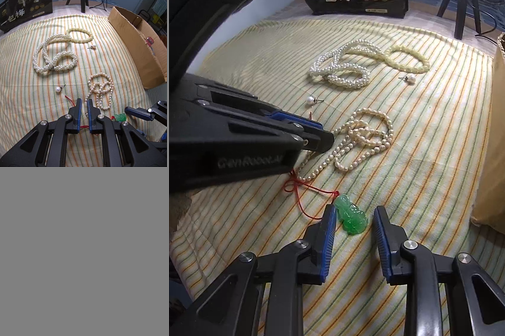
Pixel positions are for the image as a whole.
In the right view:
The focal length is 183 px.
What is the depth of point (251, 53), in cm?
26.6
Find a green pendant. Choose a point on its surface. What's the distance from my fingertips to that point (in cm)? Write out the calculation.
Where the fingertips would meet: at (353, 212), depth ≈ 12.9 cm
Green pendant: at (350, 215), depth ≈ 12.3 cm
Ahead = object depth - fingertip depth = 12.3 - 12.9 = -0.6 cm
Right of the fingertips ≈ -0.2 cm
Down from the fingertips ≈ 0.1 cm
Distance = √(ahead² + right² + down²) = √((-0.6)² + (-0.2)² + 0.1²) = 0.6 cm
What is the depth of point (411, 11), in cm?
30.6
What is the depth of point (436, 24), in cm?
26.3
